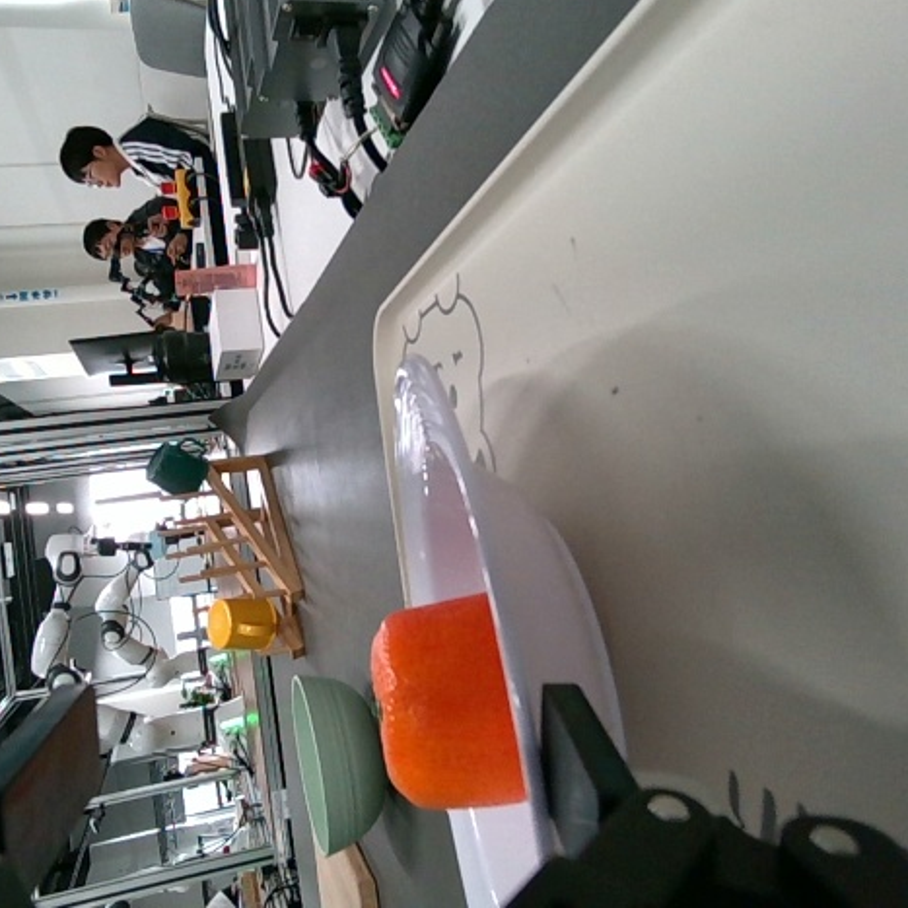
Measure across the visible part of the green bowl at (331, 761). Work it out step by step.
Actual size ≈ 11.7 cm
Edges: (324, 678), (356, 840)
Size in pixels = √((356 - 324)² + (840 - 678)²) = 165 px
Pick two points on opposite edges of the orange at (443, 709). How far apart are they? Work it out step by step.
Actual size ≈ 5.9 cm
Edges: (425, 607), (461, 808)
Size in pixels = √((461 - 425)² + (808 - 607)²) = 204 px
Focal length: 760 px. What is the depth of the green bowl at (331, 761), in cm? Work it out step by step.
Depth = focal length × actual size / size in pixels = 760 × 11.7 / 165 = 53.9 cm
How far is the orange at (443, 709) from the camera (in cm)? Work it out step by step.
Depth = focal length × actual size / size in pixels = 760 × 5.9 / 204 = 22.0 cm
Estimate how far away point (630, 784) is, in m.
0.113
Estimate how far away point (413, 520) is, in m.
0.328
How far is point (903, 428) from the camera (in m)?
0.133
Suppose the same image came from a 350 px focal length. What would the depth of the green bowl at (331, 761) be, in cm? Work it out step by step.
Depth = focal length × actual size / size in pixels = 350 × 11.7 / 165 = 24.8 cm
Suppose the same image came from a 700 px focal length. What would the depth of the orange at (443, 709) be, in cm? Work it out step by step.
Depth = focal length × actual size / size in pixels = 700 × 5.9 / 204 = 20.2 cm
